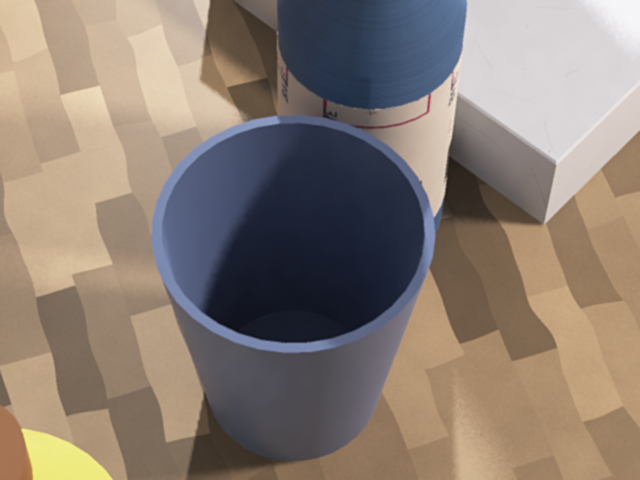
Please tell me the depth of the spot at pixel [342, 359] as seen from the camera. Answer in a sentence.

The photo places the spot at pixel [342, 359] at a depth of 51.6 centimeters.

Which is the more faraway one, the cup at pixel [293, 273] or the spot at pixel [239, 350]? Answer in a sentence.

Between the cup at pixel [293, 273] and the spot at pixel [239, 350], the object deeper in the scene is the cup at pixel [293, 273].

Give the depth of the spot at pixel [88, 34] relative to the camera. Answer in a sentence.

The z-distance from the camera to the spot at pixel [88, 34] is 68.6 centimeters.

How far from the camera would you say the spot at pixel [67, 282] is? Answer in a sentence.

The camera is separated from the spot at pixel [67, 282] by 62.6 centimeters.

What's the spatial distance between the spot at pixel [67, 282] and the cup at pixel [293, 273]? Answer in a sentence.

The segment joining the spot at pixel [67, 282] and the cup at pixel [293, 273] has a length of 8.2 centimeters.

